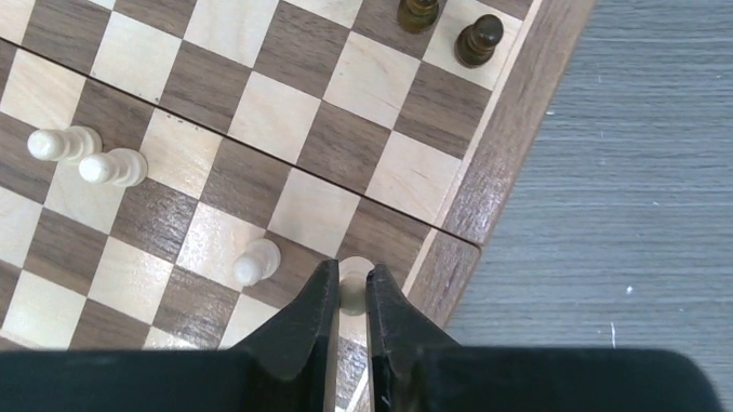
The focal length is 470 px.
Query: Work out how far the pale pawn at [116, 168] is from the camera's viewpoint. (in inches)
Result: 6.8 in from the camera.
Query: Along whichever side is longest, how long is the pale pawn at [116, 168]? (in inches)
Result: close to 1.0 in
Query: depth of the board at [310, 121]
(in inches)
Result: Its depth is about 7.4 in.
